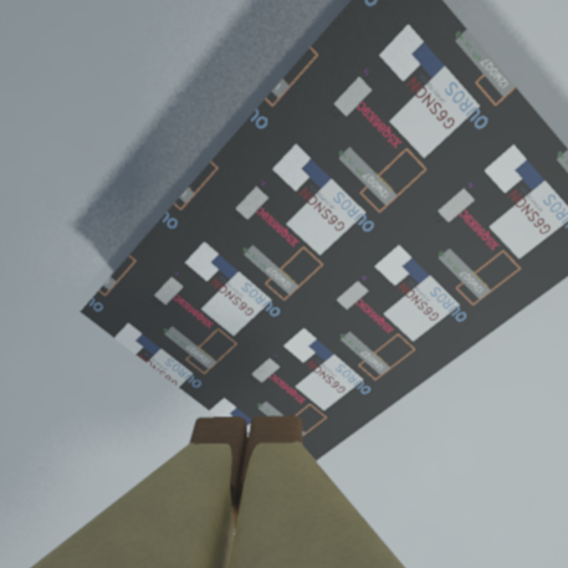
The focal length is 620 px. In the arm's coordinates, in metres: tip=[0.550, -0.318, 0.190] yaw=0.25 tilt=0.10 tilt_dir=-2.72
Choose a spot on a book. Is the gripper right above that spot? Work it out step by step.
Book: pixel (358, 228)
Spot straight below the gripper: (320, 204)
Offset right in the picture ≈ 0.013 m
Offset up in the picture ≈ -0.009 m
Picture right, in the arm's axes = (cos(yaw), sin(yaw)) = (cos(0.25), sin(0.25)) = (0.969, 0.247)
Picture up, in the arm's axes = (-sin(yaw), cos(yaw)) = (-0.247, 0.969)
Move = offset right × picture right + offset up × picture up = 0.013 × (0.969, 0.247) + (-0.009) × (-0.247, 0.969) = (0.015, -0.006) m
Target = tip + move = (0.550, -0.318) + (0.015, -0.006) = (0.565, -0.324) m
Distance to move = √(0.015² + (-0.006)²) = 0.016 m
Lined up (within 0.02 m)? 0.016 < 0.02, so yes
